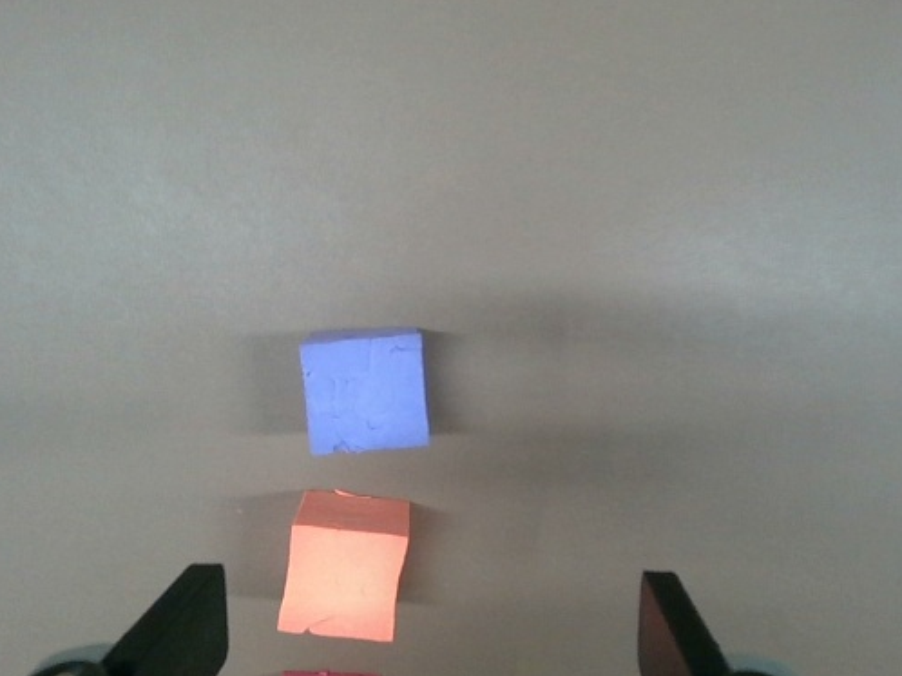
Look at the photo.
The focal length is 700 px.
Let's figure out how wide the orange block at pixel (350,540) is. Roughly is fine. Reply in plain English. Measured across, the orange block at pixel (350,540) comes to 2 inches.
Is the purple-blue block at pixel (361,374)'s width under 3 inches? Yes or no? Yes.
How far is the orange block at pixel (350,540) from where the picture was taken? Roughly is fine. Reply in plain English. The estimated depth of the orange block at pixel (350,540) from the camera is 15 inches.
